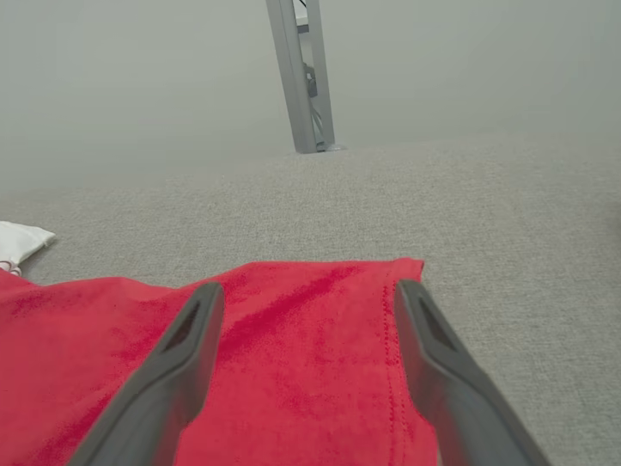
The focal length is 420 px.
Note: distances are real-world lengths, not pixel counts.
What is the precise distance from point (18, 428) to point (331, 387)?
143 millimetres

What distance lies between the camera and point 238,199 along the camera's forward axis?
0.340m

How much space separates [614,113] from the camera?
2.107ft

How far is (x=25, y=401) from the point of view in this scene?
19.5 centimetres

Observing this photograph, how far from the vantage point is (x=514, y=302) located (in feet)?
0.700

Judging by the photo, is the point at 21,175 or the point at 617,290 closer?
the point at 617,290

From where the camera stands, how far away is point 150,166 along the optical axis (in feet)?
2.449

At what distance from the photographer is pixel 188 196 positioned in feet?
1.186

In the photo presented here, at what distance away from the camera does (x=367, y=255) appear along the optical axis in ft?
0.839

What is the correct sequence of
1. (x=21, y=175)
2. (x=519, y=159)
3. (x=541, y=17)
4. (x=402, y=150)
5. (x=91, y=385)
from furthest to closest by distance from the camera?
(x=21, y=175), (x=541, y=17), (x=402, y=150), (x=519, y=159), (x=91, y=385)

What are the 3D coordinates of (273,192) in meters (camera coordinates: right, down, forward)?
(-0.031, -0.033, 0.346)

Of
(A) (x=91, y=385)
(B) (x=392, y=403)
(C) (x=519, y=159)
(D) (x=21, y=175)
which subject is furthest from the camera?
(D) (x=21, y=175)

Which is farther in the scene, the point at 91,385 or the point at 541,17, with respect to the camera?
the point at 541,17

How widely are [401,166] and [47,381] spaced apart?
290mm

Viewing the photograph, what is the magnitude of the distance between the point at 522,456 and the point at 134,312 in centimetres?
19.1

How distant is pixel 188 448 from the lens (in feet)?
0.540

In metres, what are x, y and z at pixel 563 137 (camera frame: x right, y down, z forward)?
(0.209, -0.079, 0.359)

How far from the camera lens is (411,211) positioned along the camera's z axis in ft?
0.957

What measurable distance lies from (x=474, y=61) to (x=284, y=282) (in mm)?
547

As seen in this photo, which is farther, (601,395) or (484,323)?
(484,323)

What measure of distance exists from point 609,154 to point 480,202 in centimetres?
12.1

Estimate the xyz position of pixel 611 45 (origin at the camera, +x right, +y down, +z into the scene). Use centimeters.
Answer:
(41.3, -25.7, 59.3)

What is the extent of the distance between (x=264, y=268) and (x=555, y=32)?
590 mm
